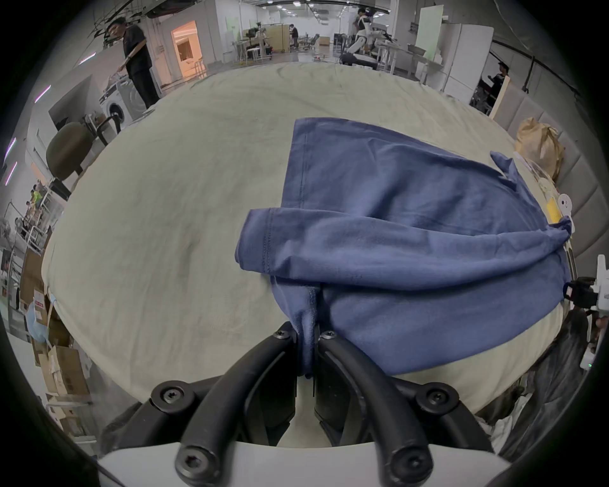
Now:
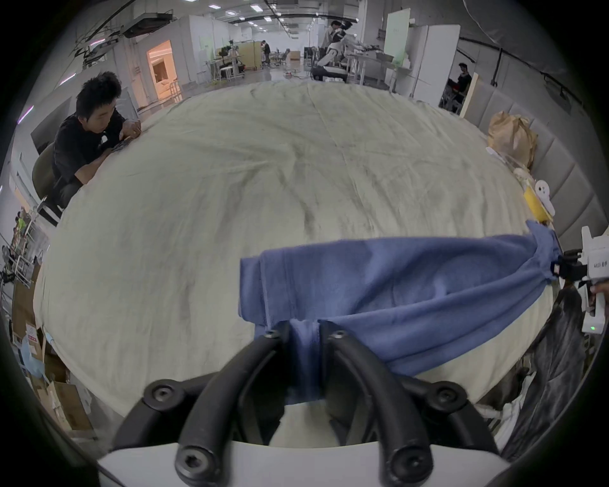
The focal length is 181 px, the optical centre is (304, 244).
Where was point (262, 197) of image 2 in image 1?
[279, 164]
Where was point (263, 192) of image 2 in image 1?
[280, 160]
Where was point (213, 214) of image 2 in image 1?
[227, 178]
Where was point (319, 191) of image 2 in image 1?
[338, 163]
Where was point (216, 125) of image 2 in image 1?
[239, 98]
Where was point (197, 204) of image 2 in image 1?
[212, 167]
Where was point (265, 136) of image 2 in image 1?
[288, 109]
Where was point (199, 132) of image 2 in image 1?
[221, 103]
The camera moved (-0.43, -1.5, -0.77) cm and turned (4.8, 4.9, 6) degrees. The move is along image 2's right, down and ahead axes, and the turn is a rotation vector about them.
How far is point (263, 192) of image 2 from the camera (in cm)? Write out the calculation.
Match in image 1: (280, 160)
Lens distortion: too large to triangulate
Depth ≈ 19.9 cm
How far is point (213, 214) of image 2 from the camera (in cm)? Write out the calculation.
Match in image 1: (227, 178)
Lens distortion: too large to triangulate
Depth ≈ 18.2 cm
